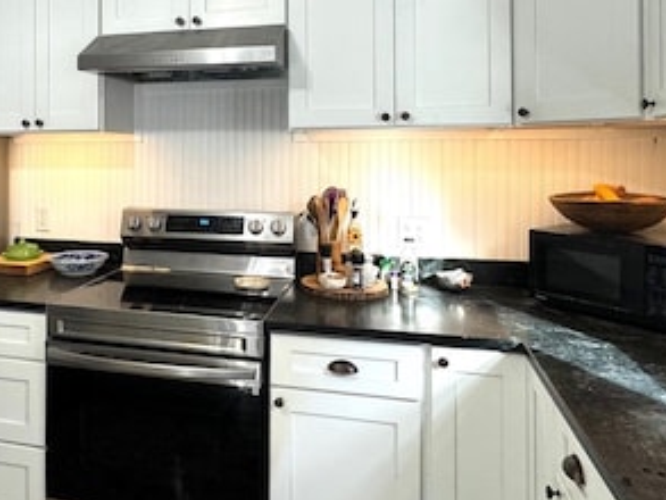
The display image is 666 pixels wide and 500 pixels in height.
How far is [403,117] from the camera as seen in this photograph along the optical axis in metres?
2.14

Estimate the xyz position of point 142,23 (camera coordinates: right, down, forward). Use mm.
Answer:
(-759, -896, 2165)

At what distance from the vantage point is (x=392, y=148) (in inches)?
97.2

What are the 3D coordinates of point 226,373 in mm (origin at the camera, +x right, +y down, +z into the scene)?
(-356, 376, 1967)

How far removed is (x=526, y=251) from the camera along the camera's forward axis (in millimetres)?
2476

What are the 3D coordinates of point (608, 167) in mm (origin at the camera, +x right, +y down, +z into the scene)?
(1000, -337, 2388)

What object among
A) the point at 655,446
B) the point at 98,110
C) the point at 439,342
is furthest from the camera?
the point at 98,110

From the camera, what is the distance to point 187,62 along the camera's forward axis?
1981 millimetres

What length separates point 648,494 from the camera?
3.64ft

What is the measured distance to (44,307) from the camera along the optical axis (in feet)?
6.76

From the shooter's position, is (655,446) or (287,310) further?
(287,310)

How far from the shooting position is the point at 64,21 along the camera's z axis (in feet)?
7.24

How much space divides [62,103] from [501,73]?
170cm

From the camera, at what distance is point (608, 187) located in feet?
7.06

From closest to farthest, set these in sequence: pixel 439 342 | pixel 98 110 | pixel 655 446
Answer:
pixel 655 446
pixel 439 342
pixel 98 110

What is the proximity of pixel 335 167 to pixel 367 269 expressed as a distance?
466mm

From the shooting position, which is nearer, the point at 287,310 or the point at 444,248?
the point at 287,310

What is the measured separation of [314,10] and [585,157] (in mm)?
1162

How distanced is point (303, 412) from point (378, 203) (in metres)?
0.92

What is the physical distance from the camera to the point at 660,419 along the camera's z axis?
1396 millimetres

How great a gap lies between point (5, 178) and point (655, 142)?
9.08 feet

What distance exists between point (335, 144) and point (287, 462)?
1208mm

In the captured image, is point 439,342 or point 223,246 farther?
point 223,246
